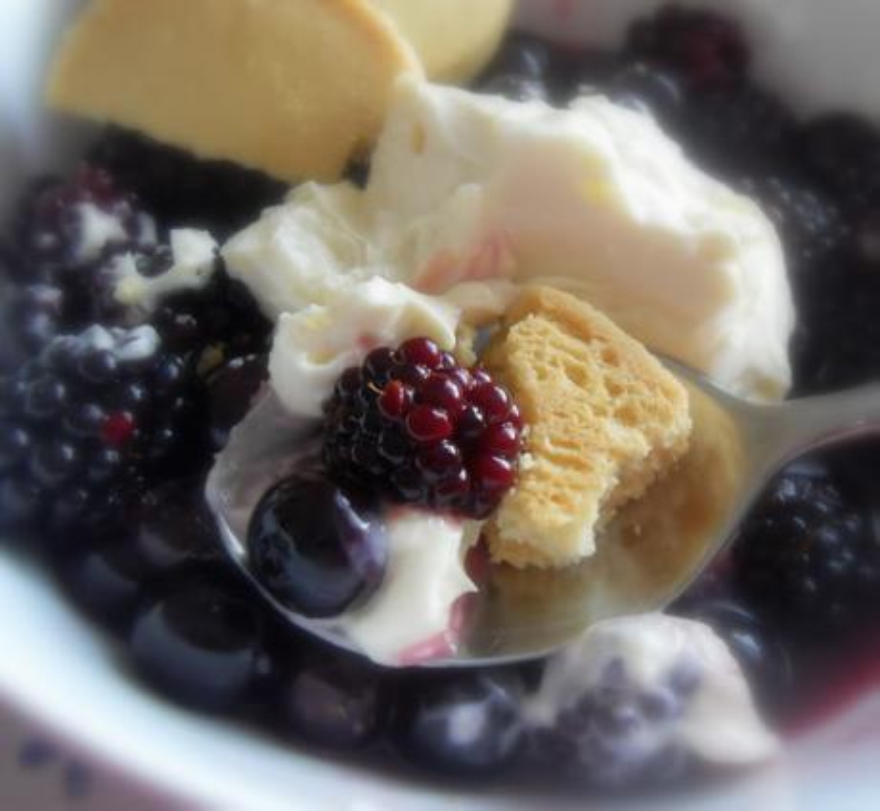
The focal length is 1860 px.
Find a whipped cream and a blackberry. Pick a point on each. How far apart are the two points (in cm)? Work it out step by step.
Whipped cream: at (542, 228), depth ~ 21.0 cm
Blackberry: at (423, 431), depth ~ 18.3 cm
Offset across the image ~ 2.6 cm
Depth offset = 21.0 - 18.3 = 2.7 cm
Distance = sqrt(offset across the image**2 + depth offset**2) = sqrt(2.6**2 + 2.7**2) = 3.7 cm
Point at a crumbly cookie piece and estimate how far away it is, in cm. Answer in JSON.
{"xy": [578, 425], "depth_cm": 19.7}
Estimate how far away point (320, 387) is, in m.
0.19
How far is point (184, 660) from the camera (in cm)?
18.6
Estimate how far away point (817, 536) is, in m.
0.21
